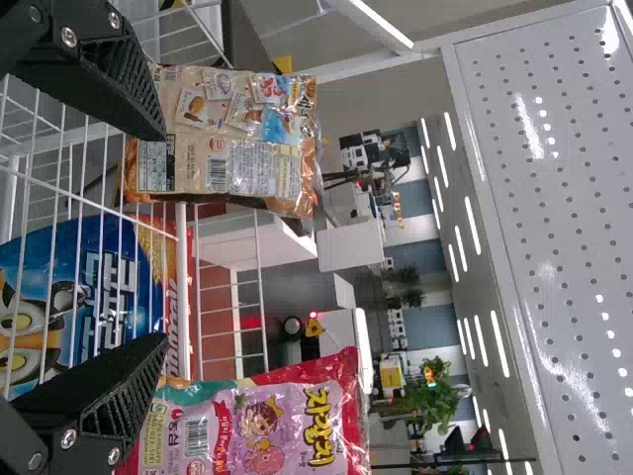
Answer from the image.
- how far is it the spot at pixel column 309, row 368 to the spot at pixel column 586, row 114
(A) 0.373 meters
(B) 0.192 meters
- A
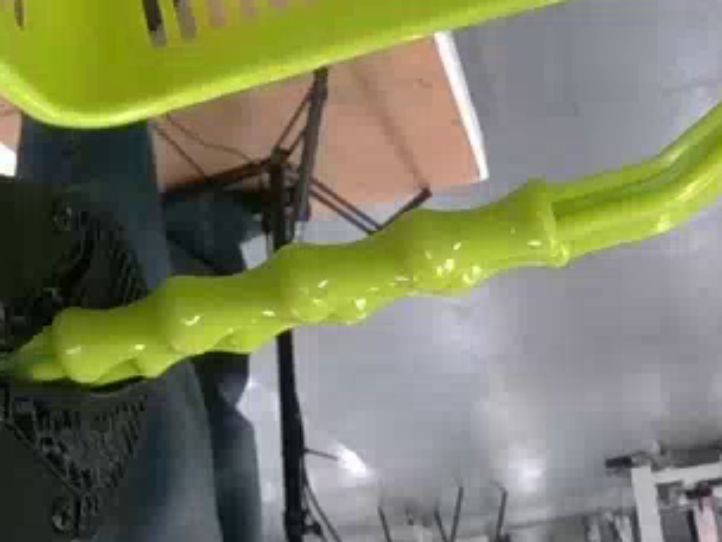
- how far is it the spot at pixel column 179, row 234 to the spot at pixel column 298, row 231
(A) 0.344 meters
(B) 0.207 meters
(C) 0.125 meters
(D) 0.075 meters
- B
